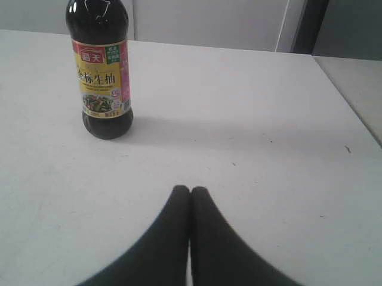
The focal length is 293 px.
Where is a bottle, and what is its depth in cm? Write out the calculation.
Location: (99, 71)
Opposite edges: (77, 70), (128, 67)
Apparent span = sqrt((128 - 77)**2 + (70 - 67)**2) = 51 px
True span ~ 5.8 cm
Depth = focal length * true span / apparent span = 293 * 5.8 / 51 = 33.3 cm
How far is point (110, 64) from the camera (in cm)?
33.1
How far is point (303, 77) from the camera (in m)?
0.58
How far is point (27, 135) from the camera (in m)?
0.40
